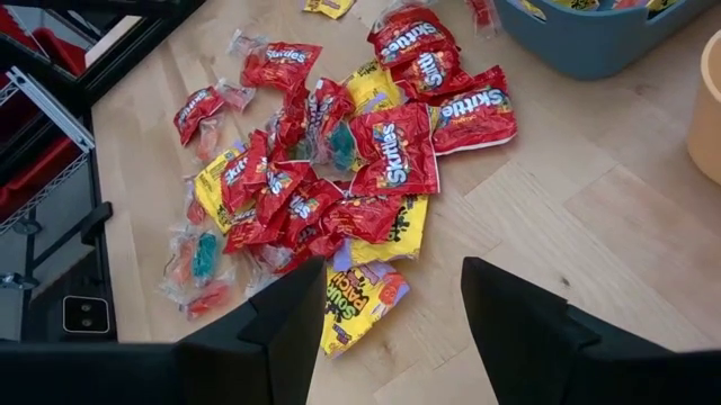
How wide is the red packet at pixel (391,131), so I know how far to open the claw, in cm? Answer: 6.4 centimetres
How far away from the viewer does the yellow packet at pixel (366,288) sit, in cm? Answer: 27.6 centimetres
Taking depth into account, what's the distance between the yellow bin at pixel (700,135) and the blue bin at pixel (587,43), in cm? Answer: 8.6 centimetres
